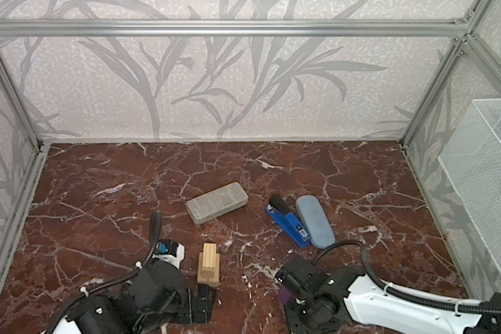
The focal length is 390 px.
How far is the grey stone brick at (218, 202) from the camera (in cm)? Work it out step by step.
Edges: (188, 213), (247, 191)
Physical span ~ 17.4 cm
Apparent span = sqrt((247 - 188)**2 + (213 - 191)**2) = 63 px
Distance = focal length * physical span / apparent span = 390 * 17.4 / 63 = 107.7 cm
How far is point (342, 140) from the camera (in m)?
1.26
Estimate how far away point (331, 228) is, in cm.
100.8
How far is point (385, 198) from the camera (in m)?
1.11
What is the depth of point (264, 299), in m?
0.91
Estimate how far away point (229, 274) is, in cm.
95.0
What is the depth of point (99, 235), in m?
1.02
